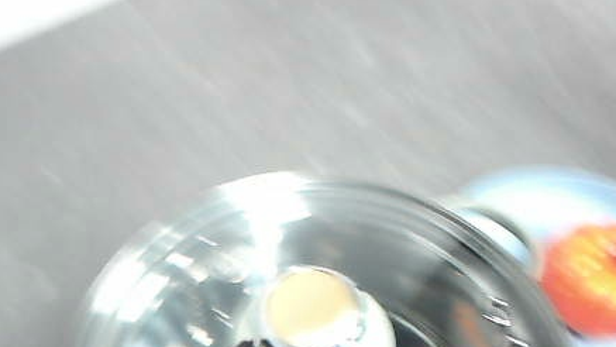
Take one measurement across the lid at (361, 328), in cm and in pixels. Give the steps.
Physical size ≈ 23.6 cm
Edges: (81, 323), (563, 332)
Size in the image = √((563 − 81)² + (332 − 323)²) = 482 px
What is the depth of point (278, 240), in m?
0.376
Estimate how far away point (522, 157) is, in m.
0.555
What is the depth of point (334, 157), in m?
0.571
